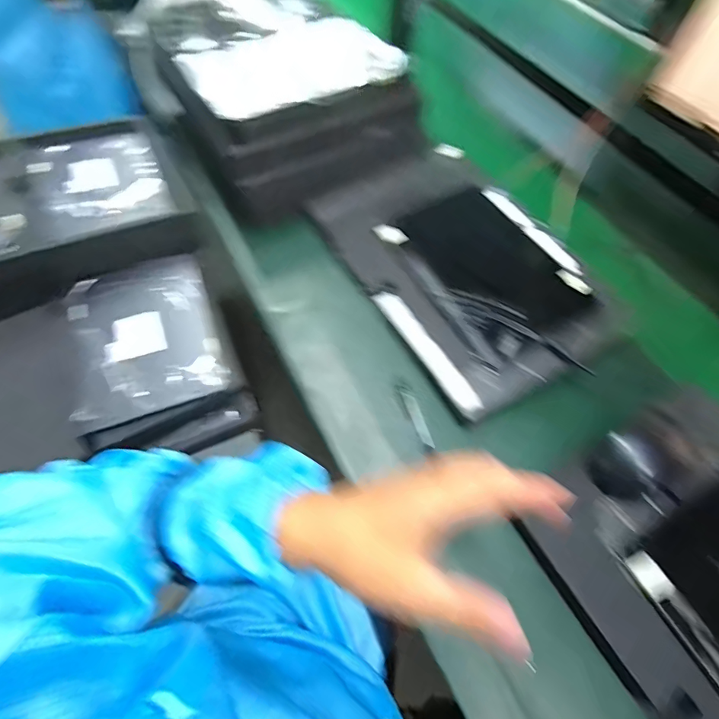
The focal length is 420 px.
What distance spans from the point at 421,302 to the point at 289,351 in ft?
0.572

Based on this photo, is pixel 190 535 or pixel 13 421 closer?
pixel 190 535

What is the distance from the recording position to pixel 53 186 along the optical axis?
656mm

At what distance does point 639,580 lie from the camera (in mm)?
368

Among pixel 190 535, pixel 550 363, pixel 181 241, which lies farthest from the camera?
pixel 181 241

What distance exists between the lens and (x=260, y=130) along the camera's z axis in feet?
1.714

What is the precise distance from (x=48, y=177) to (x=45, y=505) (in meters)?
0.606

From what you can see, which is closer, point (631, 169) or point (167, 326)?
point (167, 326)

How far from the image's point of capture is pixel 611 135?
2.265 ft

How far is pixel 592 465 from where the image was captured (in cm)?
43.0

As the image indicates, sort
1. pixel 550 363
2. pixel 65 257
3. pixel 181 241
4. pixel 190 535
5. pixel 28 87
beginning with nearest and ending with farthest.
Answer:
pixel 190 535, pixel 550 363, pixel 65 257, pixel 181 241, pixel 28 87

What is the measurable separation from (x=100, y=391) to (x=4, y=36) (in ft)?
3.257

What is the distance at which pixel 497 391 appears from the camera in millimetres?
453

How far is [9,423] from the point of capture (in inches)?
20.33

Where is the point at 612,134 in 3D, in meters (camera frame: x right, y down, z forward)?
(0.411, -0.366, 0.689)

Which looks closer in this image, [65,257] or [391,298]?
[391,298]

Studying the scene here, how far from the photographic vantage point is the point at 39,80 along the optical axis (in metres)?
1.015

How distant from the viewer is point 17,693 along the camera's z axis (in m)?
0.181

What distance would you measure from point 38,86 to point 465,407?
1.271 meters

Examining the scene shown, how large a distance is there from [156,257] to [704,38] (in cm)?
87.7

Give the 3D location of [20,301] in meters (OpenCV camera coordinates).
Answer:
(-0.476, -0.081, 0.596)

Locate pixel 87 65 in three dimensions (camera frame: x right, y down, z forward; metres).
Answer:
(-0.644, -0.698, 1.006)

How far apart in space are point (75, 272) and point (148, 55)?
42.6 centimetres
